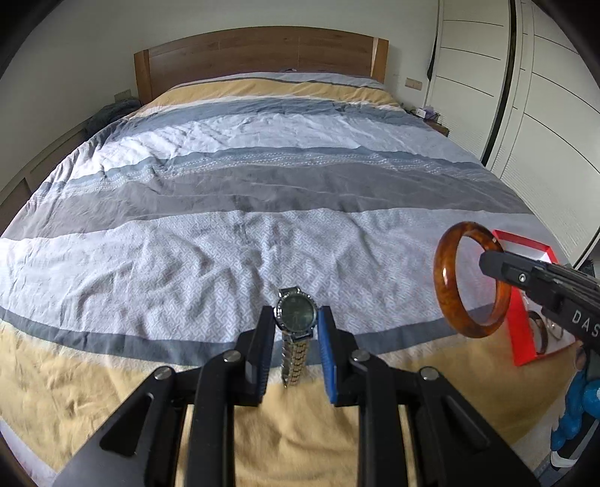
How far away does the spot at (x=195, y=307) sit from the point where this was shot?
A: 0.204 m
B: 0.418 m
A: 0.204 m
Find how much deeper the spot at (x=265, y=341) is than the spot at (x=345, y=397) in this image.
A: 0.014 m
B: 0.004 m
C: 0.024 m
D: 0.008 m
C: 0.024 m
Depth to the spot at (x=320, y=85), please.
A: 1.051 m
B: 0.319 m
C: 0.579 m
A: 1.051 m
From the spot at (x=320, y=85), how far is the spot at (x=195, y=307)?
A: 1.331 m
B: 2.695 m
C: 1.894 m
D: 0.936 m
A: 1.331 m
Which is farther away in this picture, the spot at (x=129, y=189) or the spot at (x=380, y=69)?
A: the spot at (x=129, y=189)
B: the spot at (x=380, y=69)
B: the spot at (x=380, y=69)
Tell me if the spot at (x=405, y=293) is nearer to the camera than 0.34 m.
A: Yes
B: No
A: Yes
Measure the straight-line distance from the spot at (x=405, y=293) to the spot at (x=380, y=69).
A: 1.799 m
B: 0.880 m
C: 0.431 m
A: 1.799 m
